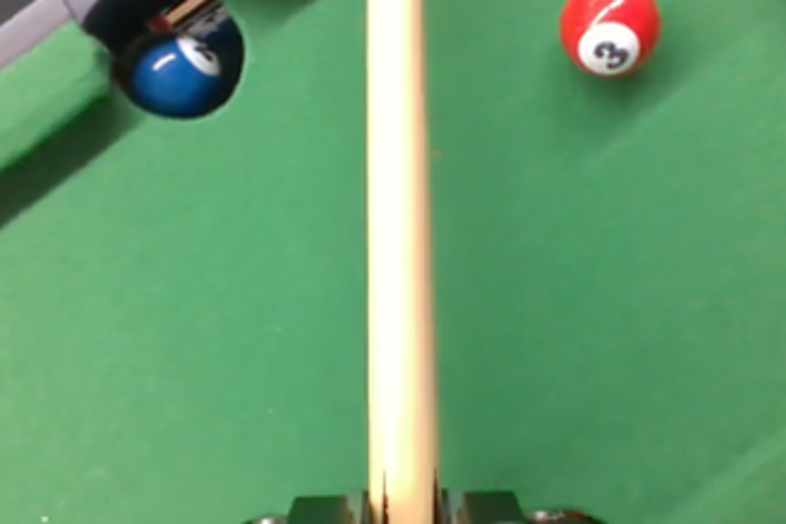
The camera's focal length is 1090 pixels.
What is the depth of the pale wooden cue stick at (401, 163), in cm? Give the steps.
Real span ≈ 1.1 cm
Edges: (366, 163), (426, 163)
Apparent span = 426 - 366 = 60 px
Depth = focal length · real span / apparent span = 1090 · 1.1 / 60 = 20.0 cm
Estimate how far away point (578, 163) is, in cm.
29.8
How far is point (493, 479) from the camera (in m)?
0.296
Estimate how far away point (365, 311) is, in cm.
29.5
